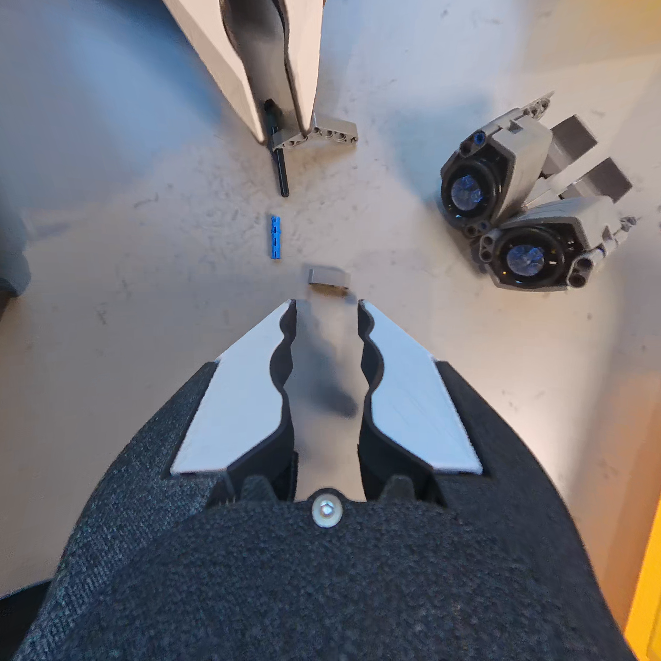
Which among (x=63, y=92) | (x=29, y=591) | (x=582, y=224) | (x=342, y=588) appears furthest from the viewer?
(x=63, y=92)

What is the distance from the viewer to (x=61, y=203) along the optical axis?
0.163 metres

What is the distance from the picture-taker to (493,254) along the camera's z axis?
0.142 m

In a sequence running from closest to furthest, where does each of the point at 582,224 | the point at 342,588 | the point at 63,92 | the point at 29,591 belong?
the point at 342,588 < the point at 582,224 < the point at 29,591 < the point at 63,92

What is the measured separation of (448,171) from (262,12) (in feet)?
0.515

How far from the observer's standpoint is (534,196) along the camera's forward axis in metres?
0.152

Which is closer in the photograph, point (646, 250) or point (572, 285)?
point (572, 285)

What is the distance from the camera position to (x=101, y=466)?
0.153m

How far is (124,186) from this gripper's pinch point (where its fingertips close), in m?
0.141

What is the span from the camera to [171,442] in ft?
0.222

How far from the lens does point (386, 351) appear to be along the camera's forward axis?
99mm

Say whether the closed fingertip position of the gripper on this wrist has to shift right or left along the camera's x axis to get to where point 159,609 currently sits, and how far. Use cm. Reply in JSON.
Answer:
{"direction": "left", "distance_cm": 2.5}

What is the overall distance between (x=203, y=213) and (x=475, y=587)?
18.9 cm

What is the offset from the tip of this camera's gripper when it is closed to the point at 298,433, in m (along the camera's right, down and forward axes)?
(-0.018, 0.072, 0.003)

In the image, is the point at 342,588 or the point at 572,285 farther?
the point at 572,285

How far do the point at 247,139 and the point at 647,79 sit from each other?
24.6 cm

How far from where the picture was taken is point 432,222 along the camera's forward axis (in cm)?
16.3

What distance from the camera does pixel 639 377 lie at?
15.7 centimetres

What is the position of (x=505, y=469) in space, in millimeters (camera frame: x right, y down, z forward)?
(39, 31, 62)

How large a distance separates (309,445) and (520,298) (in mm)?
147

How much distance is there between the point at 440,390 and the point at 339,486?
102mm

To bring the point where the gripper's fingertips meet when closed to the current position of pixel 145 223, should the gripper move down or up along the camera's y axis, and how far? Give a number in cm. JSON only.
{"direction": "up", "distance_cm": 4.8}

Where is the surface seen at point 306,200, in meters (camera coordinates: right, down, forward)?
(-0.014, -0.077, 0.164)

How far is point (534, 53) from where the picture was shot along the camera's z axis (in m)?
0.170

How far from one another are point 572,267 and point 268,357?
0.434 ft

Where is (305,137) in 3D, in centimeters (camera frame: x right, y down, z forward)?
(-1.4, -10.9, 15.7)
